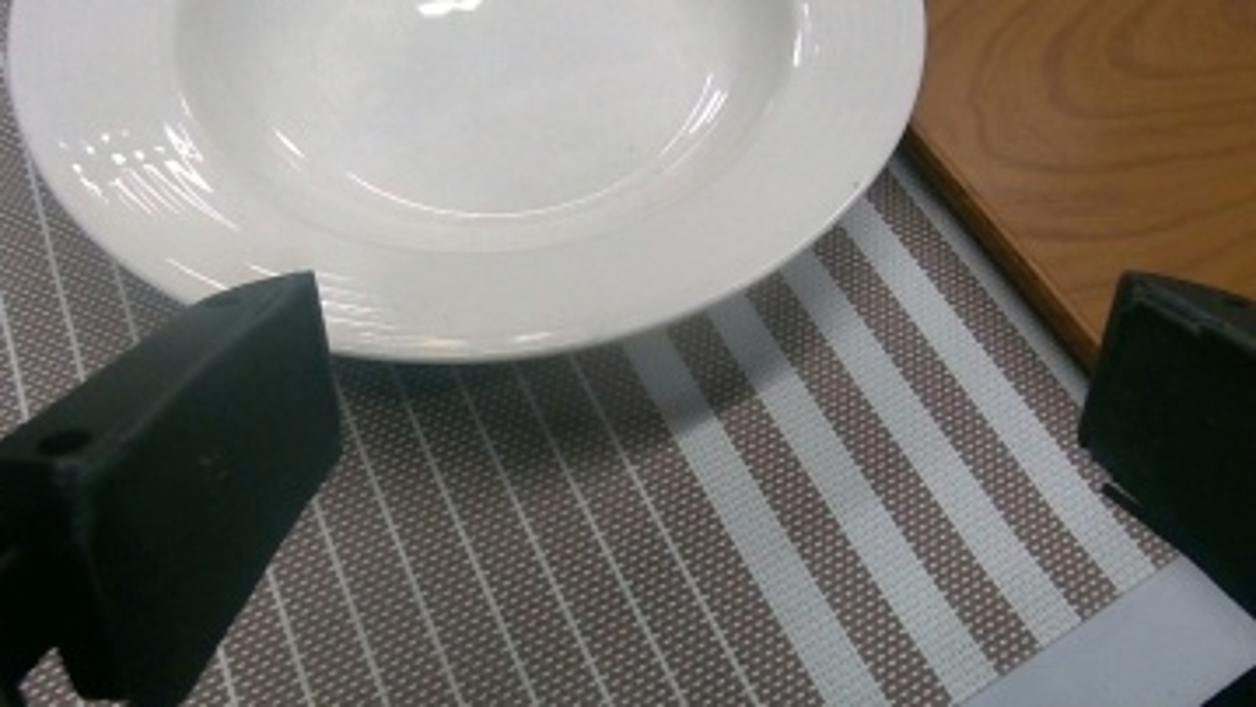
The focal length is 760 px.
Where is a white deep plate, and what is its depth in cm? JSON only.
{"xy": [540, 134], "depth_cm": 20.1}
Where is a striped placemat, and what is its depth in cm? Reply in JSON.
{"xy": [673, 554], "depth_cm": 16.1}
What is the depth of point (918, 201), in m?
0.20
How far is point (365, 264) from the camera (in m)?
0.15
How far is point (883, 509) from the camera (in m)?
0.17
